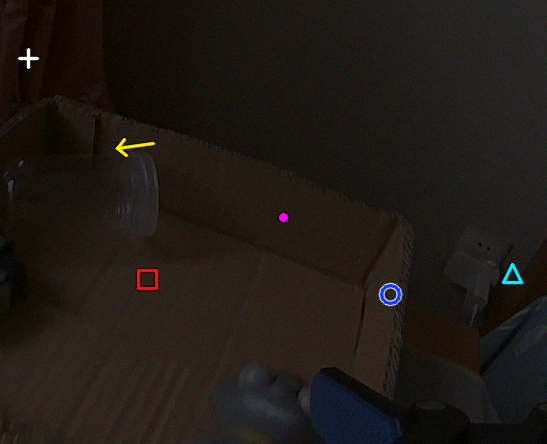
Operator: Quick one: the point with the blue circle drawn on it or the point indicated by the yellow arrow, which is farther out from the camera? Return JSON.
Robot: {"result": "point indicated by the yellow arrow"}
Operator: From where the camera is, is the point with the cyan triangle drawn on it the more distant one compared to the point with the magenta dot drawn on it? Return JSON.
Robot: {"result": true}
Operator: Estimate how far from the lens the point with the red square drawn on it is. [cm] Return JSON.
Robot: {"result_cm": 34.2}
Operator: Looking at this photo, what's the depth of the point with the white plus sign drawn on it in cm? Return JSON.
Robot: {"result_cm": 63.2}
